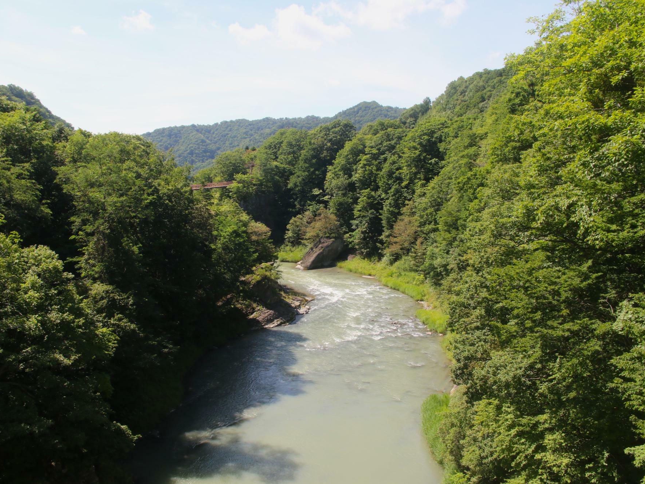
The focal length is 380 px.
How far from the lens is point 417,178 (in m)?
52.3

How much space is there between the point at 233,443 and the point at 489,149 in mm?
27629

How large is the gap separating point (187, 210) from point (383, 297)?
20558 mm

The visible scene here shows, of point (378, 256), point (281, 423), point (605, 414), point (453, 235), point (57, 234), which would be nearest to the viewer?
point (605, 414)

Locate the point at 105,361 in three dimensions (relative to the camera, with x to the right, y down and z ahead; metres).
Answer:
(-8.41, 4.63, 14.53)

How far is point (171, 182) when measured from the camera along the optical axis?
24942mm

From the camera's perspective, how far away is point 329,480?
13536 mm

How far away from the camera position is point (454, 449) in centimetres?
1349

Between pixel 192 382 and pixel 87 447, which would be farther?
pixel 192 382

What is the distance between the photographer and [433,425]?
16059mm

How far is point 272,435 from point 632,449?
40.6ft

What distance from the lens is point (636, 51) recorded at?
37.6 ft

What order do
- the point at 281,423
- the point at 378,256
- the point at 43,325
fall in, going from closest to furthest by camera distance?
the point at 43,325 < the point at 281,423 < the point at 378,256

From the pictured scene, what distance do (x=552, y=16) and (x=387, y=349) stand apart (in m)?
19.7

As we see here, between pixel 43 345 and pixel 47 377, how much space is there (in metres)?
0.95

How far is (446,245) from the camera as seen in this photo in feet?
103

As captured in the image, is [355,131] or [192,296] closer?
[192,296]

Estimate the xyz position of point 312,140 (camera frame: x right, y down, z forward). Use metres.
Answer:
(-2.03, -19.79, 74.47)

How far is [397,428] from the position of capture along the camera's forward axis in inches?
652

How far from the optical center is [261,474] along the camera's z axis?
1380cm

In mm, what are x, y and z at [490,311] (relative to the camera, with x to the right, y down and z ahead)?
(6485, 2678, 15065)

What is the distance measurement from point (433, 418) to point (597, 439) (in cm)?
810

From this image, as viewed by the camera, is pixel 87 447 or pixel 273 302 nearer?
pixel 87 447
